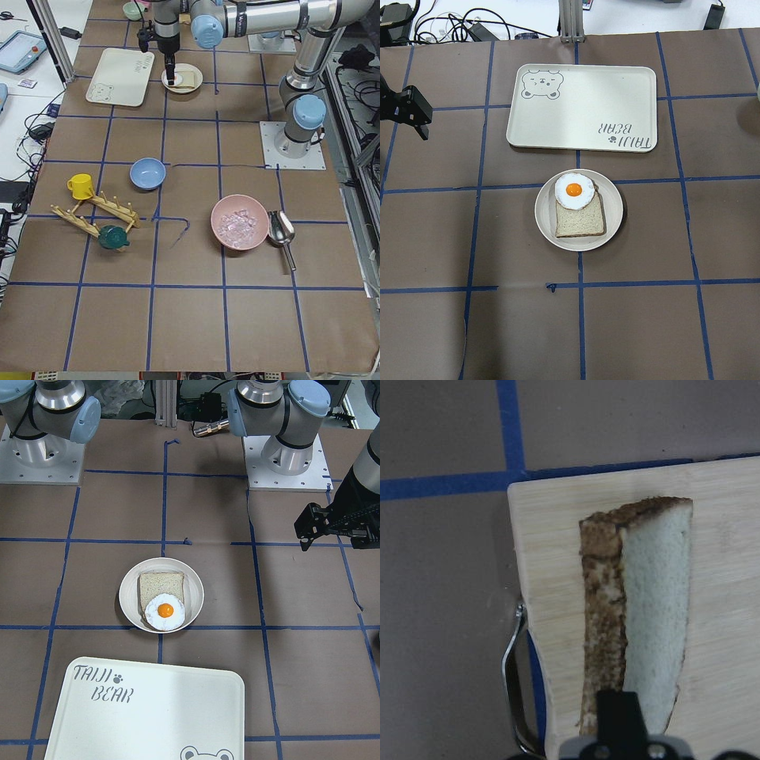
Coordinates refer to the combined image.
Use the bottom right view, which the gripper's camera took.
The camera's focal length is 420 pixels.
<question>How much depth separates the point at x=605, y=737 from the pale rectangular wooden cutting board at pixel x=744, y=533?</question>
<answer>12.6 cm</answer>
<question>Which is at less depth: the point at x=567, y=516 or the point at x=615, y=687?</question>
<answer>the point at x=615, y=687</answer>
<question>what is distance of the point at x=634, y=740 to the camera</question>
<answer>12.0 cm</answer>
